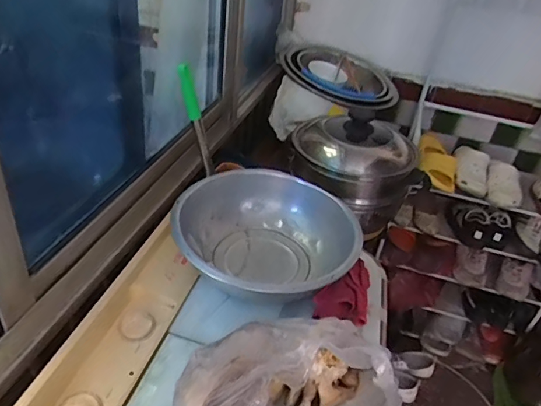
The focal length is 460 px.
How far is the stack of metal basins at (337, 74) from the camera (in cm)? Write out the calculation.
Edges: (279, 56), (398, 98)
True size ≈ 39.1 cm
Size in the image = sqrt((398 - 279)^2 + (98 - 56)^2) = 126 px
Depth = focal length * true size / size in the image = 460 * 39.1 / 126 = 142.7 cm
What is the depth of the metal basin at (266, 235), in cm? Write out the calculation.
Edges: (172, 235), (363, 235)
True size ≈ 34.6 cm
Size in the image = 363 - 172 = 191 px
Depth = focal length * true size / size in the image = 460 * 34.6 / 191 = 83.3 cm
